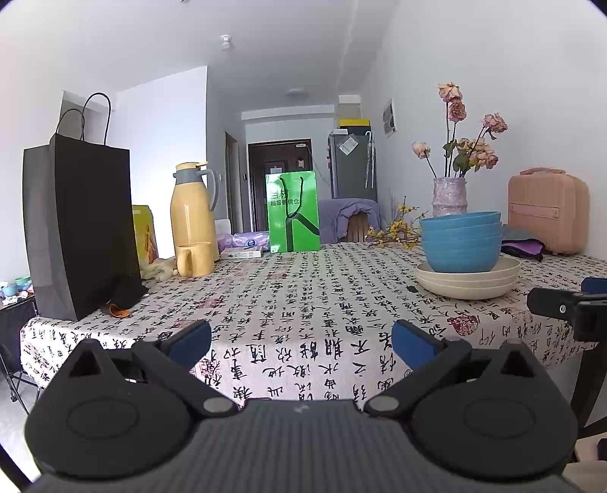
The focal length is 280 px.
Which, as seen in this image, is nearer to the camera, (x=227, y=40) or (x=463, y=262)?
(x=463, y=262)

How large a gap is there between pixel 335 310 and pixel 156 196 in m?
3.202

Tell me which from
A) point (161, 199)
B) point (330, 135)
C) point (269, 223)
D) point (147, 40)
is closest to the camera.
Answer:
point (269, 223)

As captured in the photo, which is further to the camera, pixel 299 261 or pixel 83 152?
pixel 299 261

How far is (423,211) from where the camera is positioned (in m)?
2.002

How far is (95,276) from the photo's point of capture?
42.4 centimetres

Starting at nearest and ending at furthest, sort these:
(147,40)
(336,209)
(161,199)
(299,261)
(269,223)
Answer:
(299,261) < (269,223) < (336,209) < (147,40) < (161,199)

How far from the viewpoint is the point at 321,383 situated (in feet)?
0.997

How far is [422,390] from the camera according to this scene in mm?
63

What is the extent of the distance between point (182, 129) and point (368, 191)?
2372 millimetres

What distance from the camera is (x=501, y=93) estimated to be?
834 millimetres

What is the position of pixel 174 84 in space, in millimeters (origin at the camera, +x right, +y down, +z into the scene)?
(-1548, -2038, 2751)

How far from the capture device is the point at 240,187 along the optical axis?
15.379 feet

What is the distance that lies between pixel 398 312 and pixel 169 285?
480 millimetres

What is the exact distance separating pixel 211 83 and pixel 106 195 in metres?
3.272

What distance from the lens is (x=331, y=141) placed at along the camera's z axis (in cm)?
333.6

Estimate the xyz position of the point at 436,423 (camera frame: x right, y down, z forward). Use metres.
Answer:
(0.029, 0.037, 0.049)

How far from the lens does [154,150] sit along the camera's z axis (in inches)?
113.63

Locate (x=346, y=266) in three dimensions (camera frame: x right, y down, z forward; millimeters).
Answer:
(106, 34, 684)

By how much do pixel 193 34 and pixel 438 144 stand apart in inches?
96.87

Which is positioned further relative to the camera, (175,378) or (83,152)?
(83,152)

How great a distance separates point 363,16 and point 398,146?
1311 millimetres

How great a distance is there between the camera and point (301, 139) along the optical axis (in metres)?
4.916
